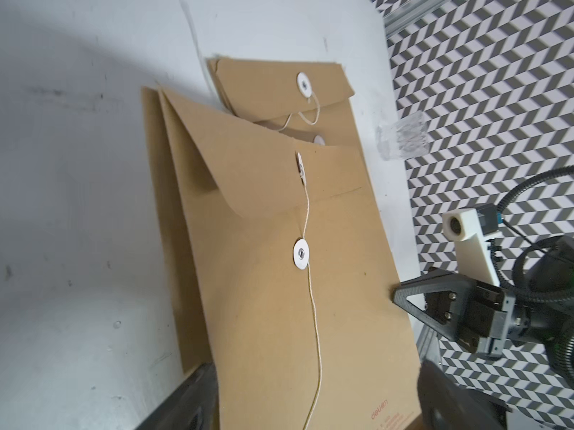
Operator: Need depth of point column 31, row 256 from the camera. Use mm. No need to be exact. Leave out the unit.
Robot: 117
Operator: Let me know the depth of point column 415, row 140. Use mm. No need to be exact. Leave out the unit.
Robot: 416
Operator: Could you figure out which of point column 238, row 283 and point column 483, row 42 is farther away?
Robot: point column 483, row 42
Operator: Need the farther of point column 360, row 371 and point column 274, row 111 from the camera.
Robot: point column 274, row 111
